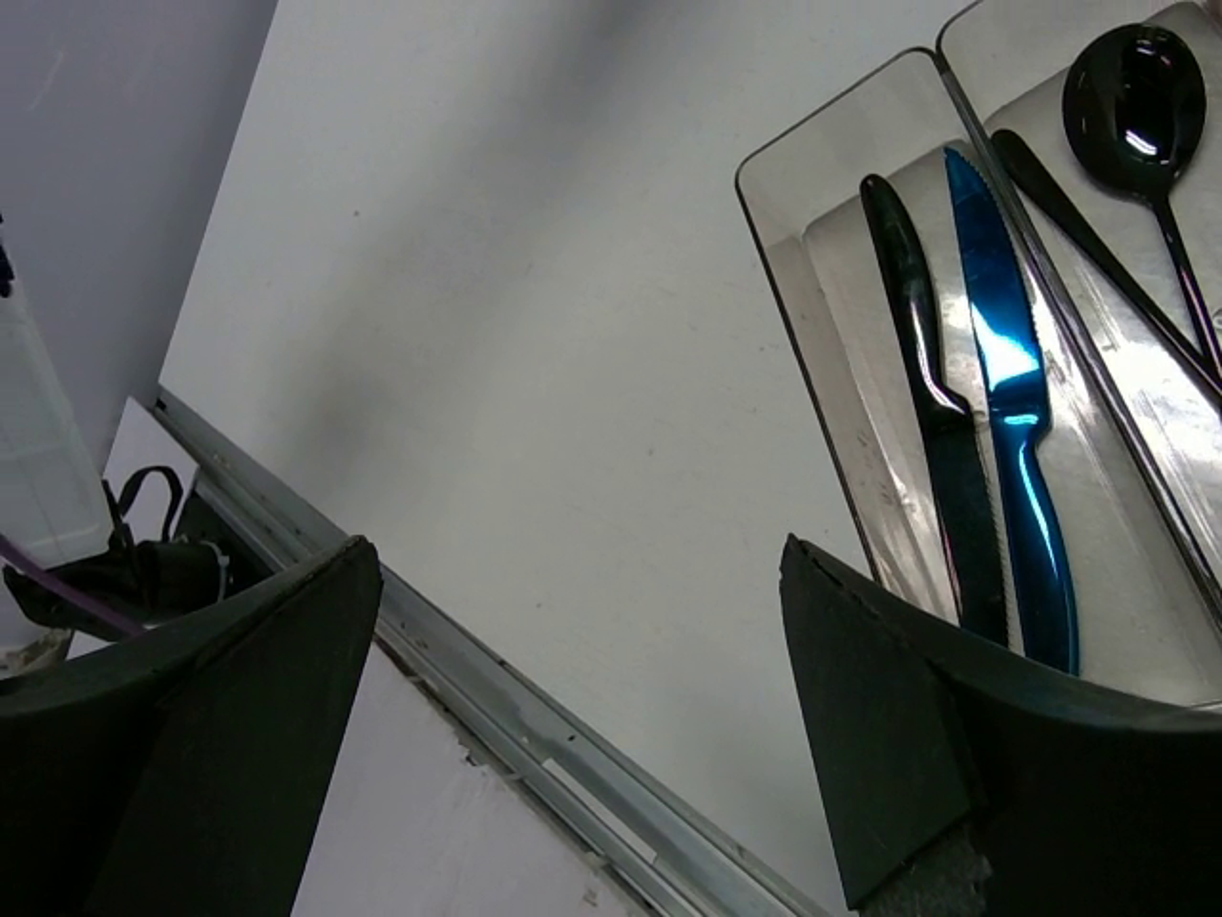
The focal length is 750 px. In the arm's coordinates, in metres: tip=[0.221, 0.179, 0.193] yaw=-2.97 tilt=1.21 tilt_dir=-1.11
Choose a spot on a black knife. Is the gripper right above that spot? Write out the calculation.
Black knife: pixel (944, 411)
Going straight down, the gripper lands at: (873, 597)
Offset right in the picture ≈ 0.033 m
Offset up in the picture ≈ 0.068 m
Picture right, in the arm's axes = (cos(yaw), sin(yaw)) = (cos(-2.97), sin(-2.97)) = (-0.985, -0.171)
Picture up, in the arm's axes = (-sin(yaw), cos(yaw)) = (0.171, -0.985)
Move = offset right × picture right + offset up × picture up = 0.033 × (-0.985, -0.171) + 0.068 × (0.171, -0.985) = (-0.021, -0.073) m
Target = tip + move = (0.221, 0.179) + (-0.021, -0.073) = (0.200, 0.106) m
Length of the move = √((-0.021)² + (-0.073)²) = 0.076 m
Lined up (within 0.02 m)? 0.076 ≥ 0.02, so no
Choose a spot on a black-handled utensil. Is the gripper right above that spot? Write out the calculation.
Black-handled utensil: pixel (1020, 161)
Going straight down, the gripper lands at: (873, 597)
Offset right in the picture ≈ 0.070 m
Offset up in the picture ≈ 0.158 m
Picture right, in the arm's axes = (cos(yaw), sin(yaw)) = (cos(-2.97), sin(-2.97)) = (-0.985, -0.171)
Picture up, in the arm's axes = (-sin(yaw), cos(yaw)) = (0.171, -0.985)
Move = offset right × picture right + offset up × picture up = 0.070 × (-0.985, -0.171) + 0.158 × (0.171, -0.985) = (-0.042, -0.168) m
Target = tip + move = (0.221, 0.179) + (-0.042, -0.168) = (0.179, 0.011) m
Length of the move = √((-0.042)² + (-0.168)²) = 0.173 m
Lined up (within 0.02 m)? 0.173 ≥ 0.02, so no
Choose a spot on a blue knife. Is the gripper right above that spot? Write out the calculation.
Blue knife: pixel (1007, 344)
Going straight down, the gripper lands at: (873, 597)
Offset right in the picture ≈ 0.058 m
Offset up in the picture ≈ 0.088 m
Picture right, in the arm's axes = (cos(yaw), sin(yaw)) = (cos(-2.97), sin(-2.97)) = (-0.985, -0.171)
Picture up, in the arm's axes = (-sin(yaw), cos(yaw)) = (0.171, -0.985)
Move = offset right × picture right + offset up × picture up = 0.058 × (-0.985, -0.171) + 0.088 × (0.171, -0.985) = (-0.042, -0.097) m
Target = tip + move = (0.221, 0.179) + (-0.042, -0.097) = (0.179, 0.082) m
Length of the move = √((-0.042)² + (-0.097)²) = 0.106 m
Lined up (within 0.02 m)? 0.106 ≥ 0.02, so no
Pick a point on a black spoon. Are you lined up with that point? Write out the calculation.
Black spoon: pixel (1135, 86)
Going straight down, the gripper lands at: (873, 597)
Offset right in the picture ≈ 0.107 m
Offset up in the picture ≈ 0.164 m
Picture right, in the arm's axes = (cos(yaw), sin(yaw)) = (cos(-2.97), sin(-2.97)) = (-0.985, -0.171)
Picture up, in the arm's axes = (-sin(yaw), cos(yaw)) = (0.171, -0.985)
Move = offset right × picture right + offset up × picture up = 0.107 × (-0.985, -0.171) + 0.164 × (0.171, -0.985) = (-0.077, -0.180) m
Target = tip + move = (0.221, 0.179) + (-0.077, -0.180) = (0.144, -0.001) m
Length of the move = √((-0.077)² + (-0.180)²) = 0.196 m
Lined up (within 0.02 m)? 0.196 ≥ 0.02, so no
